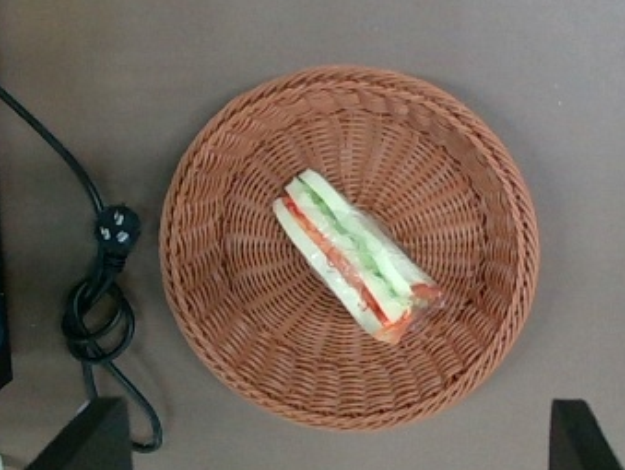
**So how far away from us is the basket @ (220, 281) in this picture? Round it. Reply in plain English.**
Looking through the camera, the basket @ (220, 281) is about 61 centimeters away.

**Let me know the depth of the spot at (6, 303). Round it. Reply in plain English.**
Looking through the camera, the spot at (6, 303) is about 66 centimeters away.

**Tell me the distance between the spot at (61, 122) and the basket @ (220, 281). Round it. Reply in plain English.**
The distance from the spot at (61, 122) to the basket @ (220, 281) is 19 centimeters.

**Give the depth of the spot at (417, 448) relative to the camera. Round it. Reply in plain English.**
Measured from the camera, the spot at (417, 448) is 65 centimeters away.

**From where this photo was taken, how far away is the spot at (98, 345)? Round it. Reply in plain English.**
Along the camera's viewing axis, the spot at (98, 345) is 65 centimeters out.

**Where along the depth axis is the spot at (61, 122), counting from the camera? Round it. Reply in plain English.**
In camera coordinates, the spot at (61, 122) has a depth of 61 centimeters.

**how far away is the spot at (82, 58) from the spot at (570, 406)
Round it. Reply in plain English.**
distance from the spot at (570, 406) to the spot at (82, 58) is roughly 54 centimeters

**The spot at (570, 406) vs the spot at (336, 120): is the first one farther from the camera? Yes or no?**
No.

